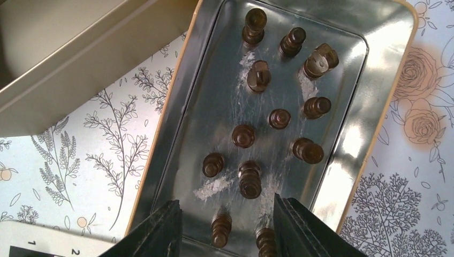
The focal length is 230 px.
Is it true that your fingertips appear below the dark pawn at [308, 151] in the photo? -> yes
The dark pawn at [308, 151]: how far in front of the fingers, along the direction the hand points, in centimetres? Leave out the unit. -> 5.3
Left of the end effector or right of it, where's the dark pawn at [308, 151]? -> right
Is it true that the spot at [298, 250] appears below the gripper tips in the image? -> yes
